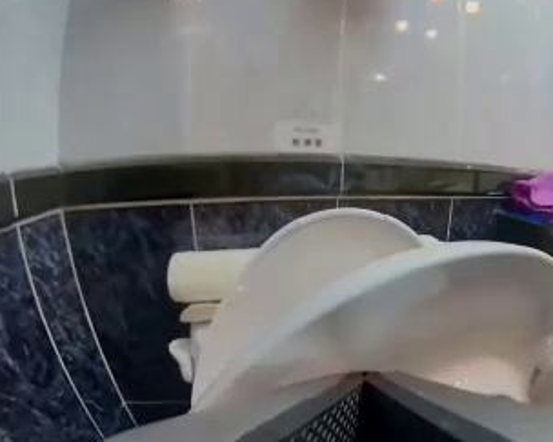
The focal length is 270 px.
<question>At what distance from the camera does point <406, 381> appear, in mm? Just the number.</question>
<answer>85</answer>
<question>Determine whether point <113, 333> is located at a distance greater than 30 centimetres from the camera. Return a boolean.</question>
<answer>true</answer>
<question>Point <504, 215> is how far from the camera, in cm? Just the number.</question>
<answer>43.2</answer>
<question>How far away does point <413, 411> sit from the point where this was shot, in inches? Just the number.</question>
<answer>2.5</answer>
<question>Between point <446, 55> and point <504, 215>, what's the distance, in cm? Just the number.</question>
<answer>34.1</answer>
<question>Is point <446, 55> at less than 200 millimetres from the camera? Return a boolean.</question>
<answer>false</answer>
